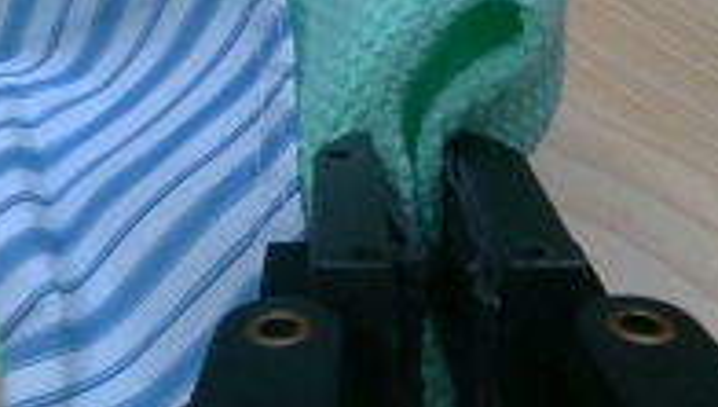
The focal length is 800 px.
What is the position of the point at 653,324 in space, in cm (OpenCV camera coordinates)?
(2.5, 1.0, 7.0)

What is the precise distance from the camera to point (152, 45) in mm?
136

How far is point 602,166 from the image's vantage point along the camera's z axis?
18.5 centimetres

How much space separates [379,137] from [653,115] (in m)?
0.115

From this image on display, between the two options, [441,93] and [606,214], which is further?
[606,214]

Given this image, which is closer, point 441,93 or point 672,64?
point 441,93

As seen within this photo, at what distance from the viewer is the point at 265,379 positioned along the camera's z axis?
0.063m

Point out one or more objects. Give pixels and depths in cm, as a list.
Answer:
- striped cloth (86, 49): 14.2 cm

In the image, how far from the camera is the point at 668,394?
2.41 inches

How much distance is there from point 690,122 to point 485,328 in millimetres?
136

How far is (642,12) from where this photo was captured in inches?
8.09

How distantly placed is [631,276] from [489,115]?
0.292ft

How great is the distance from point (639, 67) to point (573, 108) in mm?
22

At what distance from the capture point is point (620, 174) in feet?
0.602

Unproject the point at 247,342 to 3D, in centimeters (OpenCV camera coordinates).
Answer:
(-0.9, 1.1, 6.7)

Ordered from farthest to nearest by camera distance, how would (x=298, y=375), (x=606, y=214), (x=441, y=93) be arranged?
(x=606, y=214) > (x=441, y=93) > (x=298, y=375)

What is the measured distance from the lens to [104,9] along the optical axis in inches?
5.45

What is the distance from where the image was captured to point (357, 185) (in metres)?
0.088
